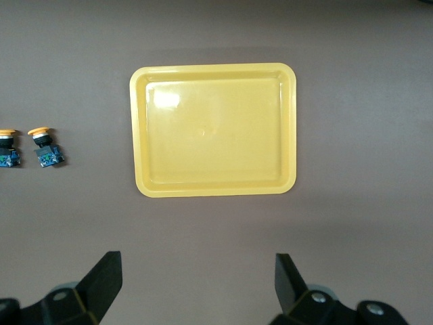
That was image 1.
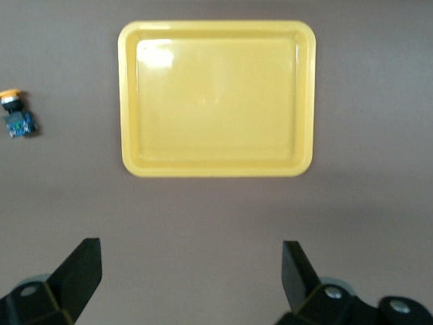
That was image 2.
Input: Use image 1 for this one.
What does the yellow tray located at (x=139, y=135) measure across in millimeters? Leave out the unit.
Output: 334
